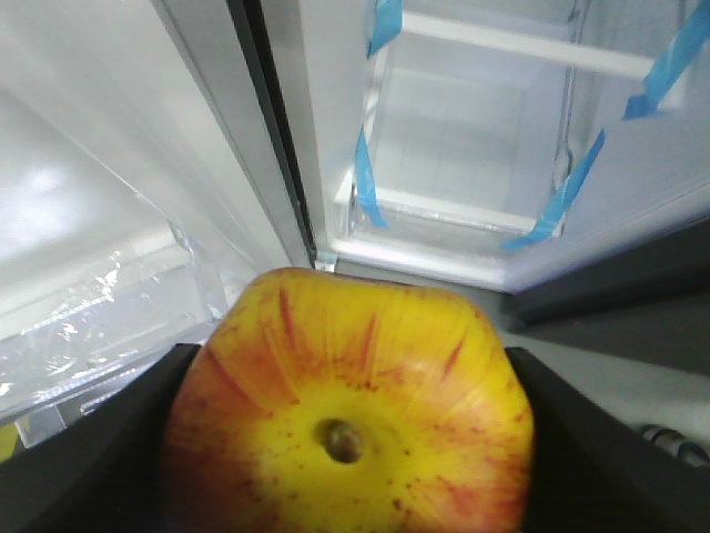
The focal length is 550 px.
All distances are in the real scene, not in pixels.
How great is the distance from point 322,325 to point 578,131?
738 mm

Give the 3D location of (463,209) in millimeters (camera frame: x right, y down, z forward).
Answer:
(152, -53, 752)

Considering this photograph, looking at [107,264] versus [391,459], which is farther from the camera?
[107,264]

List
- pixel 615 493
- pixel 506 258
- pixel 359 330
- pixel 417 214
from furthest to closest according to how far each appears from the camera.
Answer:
pixel 506 258
pixel 417 214
pixel 359 330
pixel 615 493

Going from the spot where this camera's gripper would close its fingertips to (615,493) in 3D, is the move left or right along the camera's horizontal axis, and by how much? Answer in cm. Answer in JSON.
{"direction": "right", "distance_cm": 3.3}

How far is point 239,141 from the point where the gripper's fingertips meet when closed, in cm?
21.7

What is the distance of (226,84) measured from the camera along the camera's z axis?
0.255 m

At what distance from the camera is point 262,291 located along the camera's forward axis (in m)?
0.103

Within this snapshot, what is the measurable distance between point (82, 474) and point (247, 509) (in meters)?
0.028

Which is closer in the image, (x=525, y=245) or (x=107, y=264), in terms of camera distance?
(x=107, y=264)

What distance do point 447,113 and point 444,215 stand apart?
0.353m

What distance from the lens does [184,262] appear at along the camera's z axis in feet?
1.281

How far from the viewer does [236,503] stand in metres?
0.088

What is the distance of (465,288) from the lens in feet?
3.550

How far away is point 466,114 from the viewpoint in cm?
104.1

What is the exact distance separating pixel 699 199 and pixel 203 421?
484mm

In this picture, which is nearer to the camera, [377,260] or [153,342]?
[153,342]

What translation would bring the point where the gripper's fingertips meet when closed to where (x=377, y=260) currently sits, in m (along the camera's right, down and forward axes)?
(0.047, -0.007, 0.903)

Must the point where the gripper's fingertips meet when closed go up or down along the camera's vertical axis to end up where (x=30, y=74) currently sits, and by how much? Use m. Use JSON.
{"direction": "up", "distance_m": 0.082}

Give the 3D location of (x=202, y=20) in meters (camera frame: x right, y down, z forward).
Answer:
(-0.056, -0.085, 0.207)

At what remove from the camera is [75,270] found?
1.260ft

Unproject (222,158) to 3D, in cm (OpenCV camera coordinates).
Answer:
(-7.1, -4.9, 30.0)

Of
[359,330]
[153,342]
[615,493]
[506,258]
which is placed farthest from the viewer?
[506,258]

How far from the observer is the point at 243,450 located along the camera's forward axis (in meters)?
0.088

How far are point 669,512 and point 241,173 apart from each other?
0.996 feet

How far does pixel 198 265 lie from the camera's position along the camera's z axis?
15.30 inches

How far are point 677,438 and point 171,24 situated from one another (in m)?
1.166
